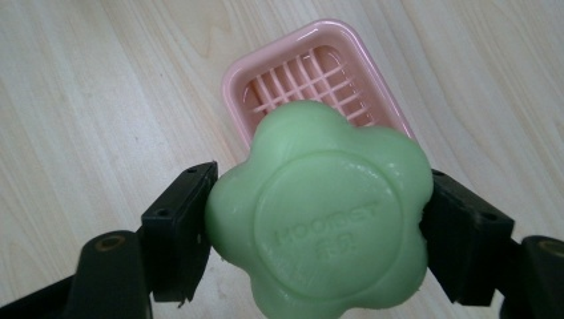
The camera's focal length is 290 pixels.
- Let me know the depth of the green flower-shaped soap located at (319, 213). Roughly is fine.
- 3 inches
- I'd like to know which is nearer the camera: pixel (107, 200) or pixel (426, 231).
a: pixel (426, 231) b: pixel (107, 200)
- a: pixel (426, 231)
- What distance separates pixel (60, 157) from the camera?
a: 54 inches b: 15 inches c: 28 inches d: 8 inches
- d: 8 inches
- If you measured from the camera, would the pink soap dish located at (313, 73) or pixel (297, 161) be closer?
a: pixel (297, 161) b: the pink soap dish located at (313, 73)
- a: pixel (297, 161)
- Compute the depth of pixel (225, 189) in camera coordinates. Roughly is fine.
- 3 inches
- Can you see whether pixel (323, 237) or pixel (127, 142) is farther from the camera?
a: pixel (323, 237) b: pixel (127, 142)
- b: pixel (127, 142)
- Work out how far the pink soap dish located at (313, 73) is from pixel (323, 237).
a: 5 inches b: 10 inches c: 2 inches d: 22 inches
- a: 5 inches
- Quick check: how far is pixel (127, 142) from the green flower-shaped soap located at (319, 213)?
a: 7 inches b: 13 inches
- a: 7 inches
